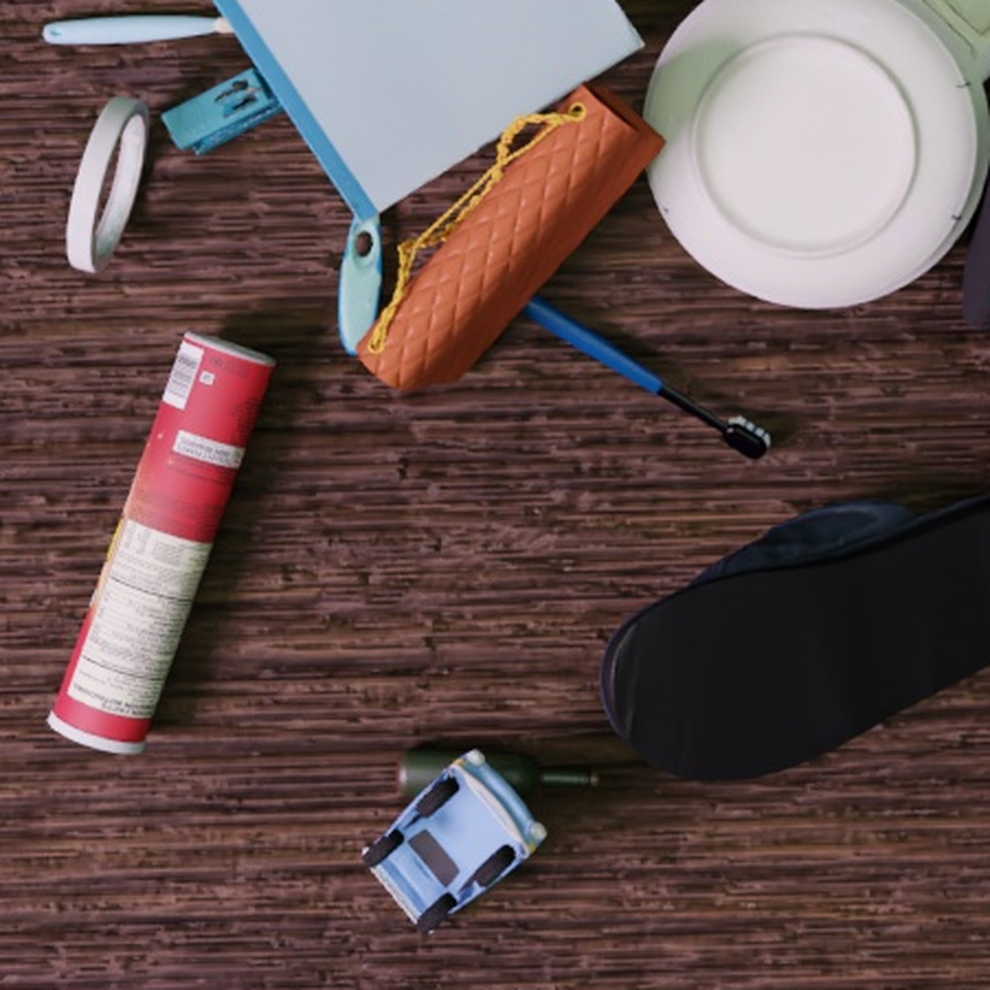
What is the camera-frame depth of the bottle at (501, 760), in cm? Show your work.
Edge pixels: (397, 773), (594, 768)
True size across the line of sight: about 10.4 cm
Size in the image = sqrt((594 - 397)^2 + (773 - 768)^2) = 197 px
Focal length: about 2010 px
Depth = focal length * true size / size in the image = 2010 * 10.4 / 197 = 106.1 cm
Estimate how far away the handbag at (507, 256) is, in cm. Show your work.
Edge pixels: (619, 100), (372, 376)
True size across the line of sight: about 18.7 cm
Size in the image = sqrt((619 - 372)^2 + (376 - 100)^2) = 370 px
Depth = focal length * true size / size in the image = 2010 * 18.7 / 370 = 101.6 cm
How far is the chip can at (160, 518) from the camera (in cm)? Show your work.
Edge pixels: (232, 344), (91, 746)
True size across the line of sight: about 22.4 cm
Size in the image = sqrt((232 - 91)^2 + (746 - 344)^2) = 426 px
Depth = focal length * true size / size in the image = 2010 * 22.4 / 426 = 105.7 cm
